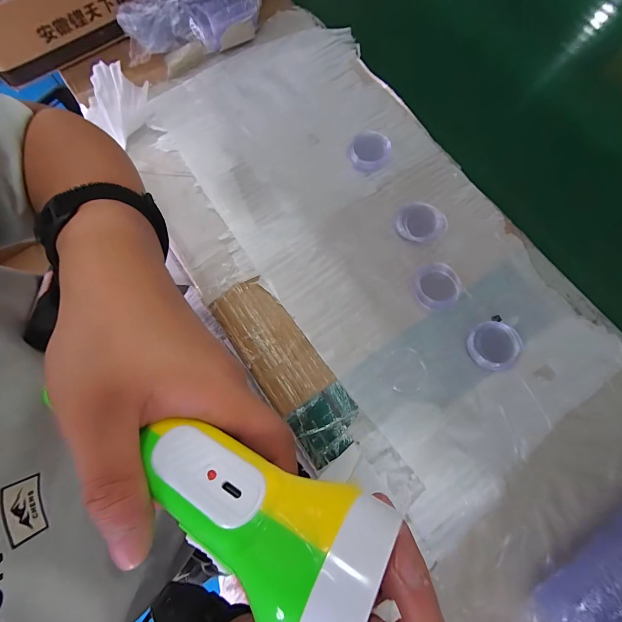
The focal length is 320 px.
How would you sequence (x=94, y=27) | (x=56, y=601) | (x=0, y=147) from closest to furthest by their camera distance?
(x=56, y=601)
(x=0, y=147)
(x=94, y=27)

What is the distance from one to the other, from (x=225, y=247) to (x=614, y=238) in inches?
28.65

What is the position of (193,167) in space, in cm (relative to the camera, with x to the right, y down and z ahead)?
(-14.4, -17.5, 38.8)

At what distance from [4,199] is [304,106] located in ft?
1.119

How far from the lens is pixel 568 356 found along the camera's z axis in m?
0.321

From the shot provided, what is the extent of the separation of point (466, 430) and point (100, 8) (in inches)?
26.14

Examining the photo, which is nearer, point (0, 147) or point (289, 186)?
point (0, 147)

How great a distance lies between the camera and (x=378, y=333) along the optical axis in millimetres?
334

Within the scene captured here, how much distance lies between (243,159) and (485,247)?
0.301 meters

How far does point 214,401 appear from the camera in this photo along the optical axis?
0.125 m

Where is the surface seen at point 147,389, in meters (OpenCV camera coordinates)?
(-0.061, 0.030, 0.117)

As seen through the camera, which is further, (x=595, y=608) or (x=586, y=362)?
(x=586, y=362)

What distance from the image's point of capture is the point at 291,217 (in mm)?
372

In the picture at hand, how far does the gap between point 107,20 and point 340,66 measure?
1.041 feet

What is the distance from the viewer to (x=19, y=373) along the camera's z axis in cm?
16.8

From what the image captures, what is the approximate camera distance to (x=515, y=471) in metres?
0.297

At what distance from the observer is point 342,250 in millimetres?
363

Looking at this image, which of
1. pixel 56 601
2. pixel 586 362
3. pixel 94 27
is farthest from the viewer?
pixel 94 27

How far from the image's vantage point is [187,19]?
1.353 ft

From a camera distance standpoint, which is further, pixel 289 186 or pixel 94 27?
pixel 94 27

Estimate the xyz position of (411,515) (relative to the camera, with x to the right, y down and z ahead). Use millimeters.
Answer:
(91, 187, 288)

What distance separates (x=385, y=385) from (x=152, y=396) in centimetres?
24.8

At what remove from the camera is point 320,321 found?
339 mm
